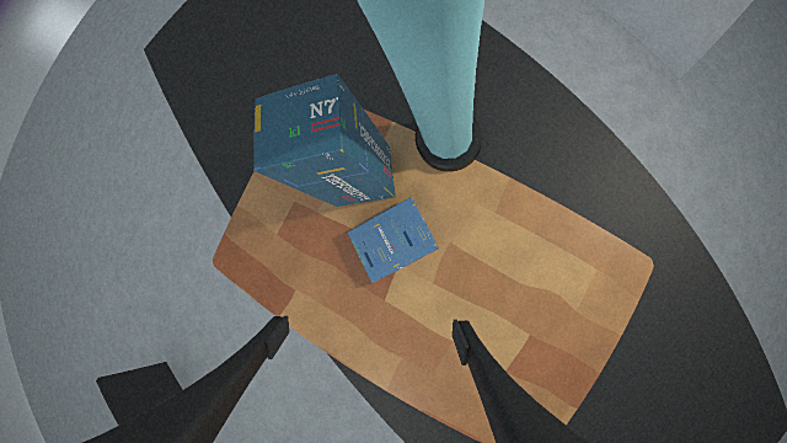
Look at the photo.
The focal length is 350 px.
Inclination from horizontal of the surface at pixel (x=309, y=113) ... 0°
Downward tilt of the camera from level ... 76°
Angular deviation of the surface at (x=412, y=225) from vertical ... 90°
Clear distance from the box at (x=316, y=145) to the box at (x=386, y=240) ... 0.6 inches
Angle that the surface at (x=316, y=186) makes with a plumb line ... 0°
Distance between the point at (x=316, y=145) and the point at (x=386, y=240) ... 7.7 inches
